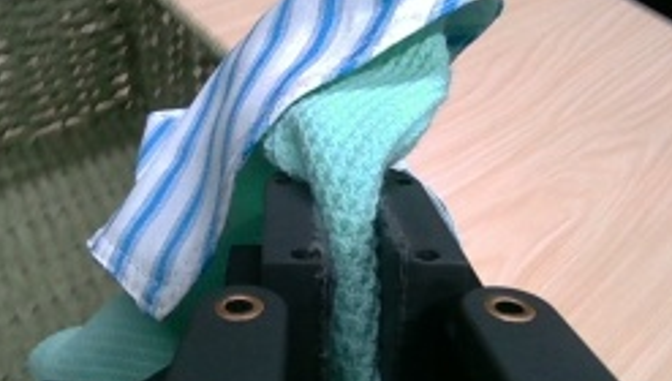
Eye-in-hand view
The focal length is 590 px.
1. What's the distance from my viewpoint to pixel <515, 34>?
56.6 centimeters
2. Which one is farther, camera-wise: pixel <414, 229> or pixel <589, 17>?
pixel <589, 17>
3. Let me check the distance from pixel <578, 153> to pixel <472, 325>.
42.9 centimeters
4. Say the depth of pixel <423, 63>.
11.7 centimeters
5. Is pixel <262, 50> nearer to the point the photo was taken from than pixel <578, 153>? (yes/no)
yes
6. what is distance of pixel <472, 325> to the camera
7.1 centimeters
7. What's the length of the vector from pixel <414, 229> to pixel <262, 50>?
6.5 centimeters
